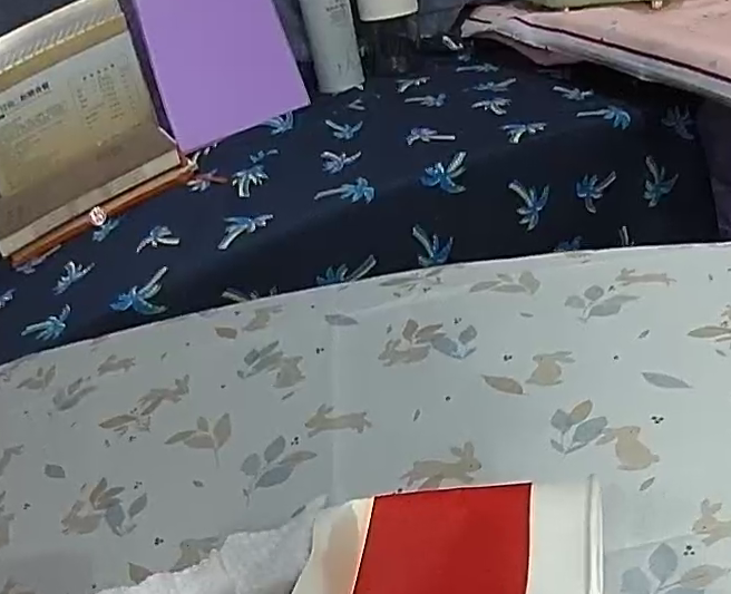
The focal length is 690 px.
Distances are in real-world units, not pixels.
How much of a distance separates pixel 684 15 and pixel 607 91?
0.171 meters

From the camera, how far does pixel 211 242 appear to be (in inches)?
21.80

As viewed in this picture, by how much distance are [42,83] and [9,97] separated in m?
0.042

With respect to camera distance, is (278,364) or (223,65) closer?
(278,364)

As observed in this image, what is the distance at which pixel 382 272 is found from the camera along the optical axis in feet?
1.953

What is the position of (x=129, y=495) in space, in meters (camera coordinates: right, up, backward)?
(-0.107, -0.082, -0.286)

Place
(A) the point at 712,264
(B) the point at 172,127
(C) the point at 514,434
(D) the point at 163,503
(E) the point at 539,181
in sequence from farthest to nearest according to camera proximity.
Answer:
(B) the point at 172,127, (E) the point at 539,181, (A) the point at 712,264, (D) the point at 163,503, (C) the point at 514,434

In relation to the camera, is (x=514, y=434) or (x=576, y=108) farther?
(x=576, y=108)

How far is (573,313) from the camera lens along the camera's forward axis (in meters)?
0.309

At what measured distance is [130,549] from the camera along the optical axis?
257mm

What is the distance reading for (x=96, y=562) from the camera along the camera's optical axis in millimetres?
256

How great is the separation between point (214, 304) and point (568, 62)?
506mm

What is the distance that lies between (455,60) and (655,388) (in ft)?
2.377

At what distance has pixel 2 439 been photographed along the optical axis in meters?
0.360

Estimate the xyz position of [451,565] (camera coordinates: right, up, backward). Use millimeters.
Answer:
(22, -72, -174)

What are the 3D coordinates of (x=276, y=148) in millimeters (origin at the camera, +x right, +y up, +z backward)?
(-94, 156, -708)

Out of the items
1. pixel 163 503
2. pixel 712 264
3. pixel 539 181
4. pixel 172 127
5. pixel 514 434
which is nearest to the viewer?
pixel 514 434

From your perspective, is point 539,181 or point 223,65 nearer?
point 539,181

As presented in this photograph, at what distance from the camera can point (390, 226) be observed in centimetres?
57.7

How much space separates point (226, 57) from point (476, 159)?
1.244 ft

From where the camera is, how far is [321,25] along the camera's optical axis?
0.820 metres

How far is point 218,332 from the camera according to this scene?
37.4 centimetres

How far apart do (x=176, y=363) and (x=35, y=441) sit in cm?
9.2
